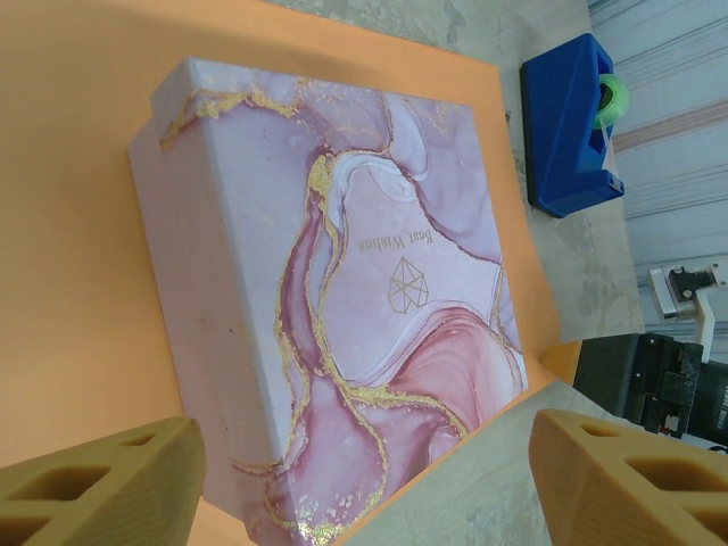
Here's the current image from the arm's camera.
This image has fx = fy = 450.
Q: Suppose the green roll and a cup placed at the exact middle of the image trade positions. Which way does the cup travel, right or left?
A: Right.
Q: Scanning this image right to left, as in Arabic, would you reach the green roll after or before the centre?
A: Before.
